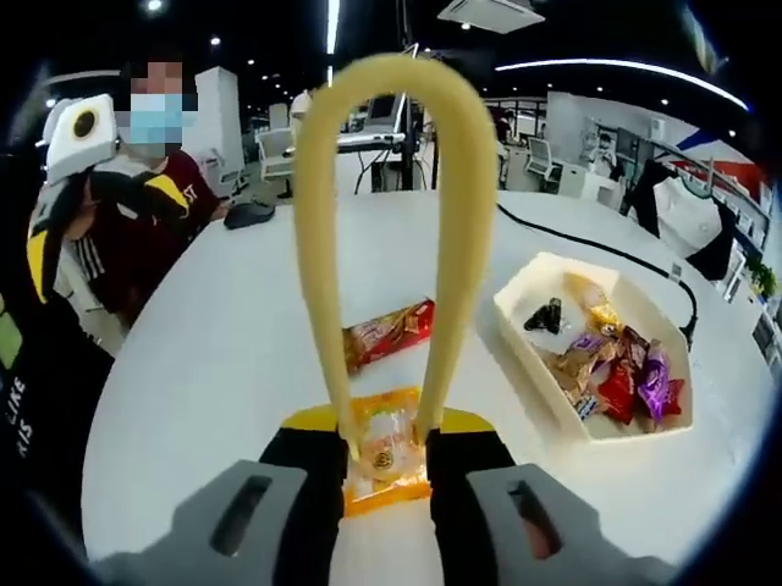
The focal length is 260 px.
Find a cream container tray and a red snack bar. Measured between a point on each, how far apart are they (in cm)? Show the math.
Cream container tray: at (537, 370), depth ≈ 12.5 cm
Red snack bar: at (387, 332), depth ≈ 16.8 cm
Offset in the image plane ≈ 8.8 cm
Depth offset = 16.8 - 12.5 = 4.3 cm
Straight-line distance = √(offset in the image plane² + depth offset²) = √(8.8² + 4.3²) = 9.8 cm
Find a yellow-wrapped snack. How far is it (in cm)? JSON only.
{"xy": [383, 453], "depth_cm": 9.1}
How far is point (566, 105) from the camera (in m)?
3.189
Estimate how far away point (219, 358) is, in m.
0.158
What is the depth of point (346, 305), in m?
0.211
